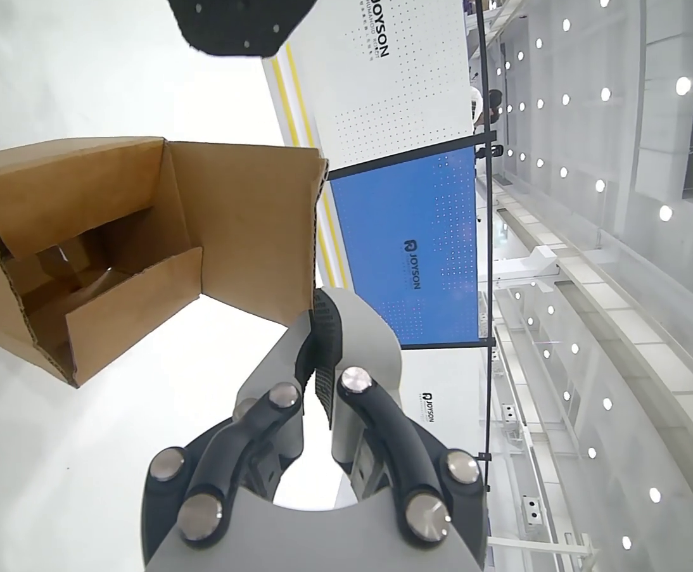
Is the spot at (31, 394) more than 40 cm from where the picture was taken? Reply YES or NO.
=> NO
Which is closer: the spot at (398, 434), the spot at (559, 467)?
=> The spot at (398, 434) is in front.
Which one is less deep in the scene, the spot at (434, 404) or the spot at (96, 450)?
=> The spot at (96, 450) is in front.
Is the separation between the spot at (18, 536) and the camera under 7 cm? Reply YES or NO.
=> NO
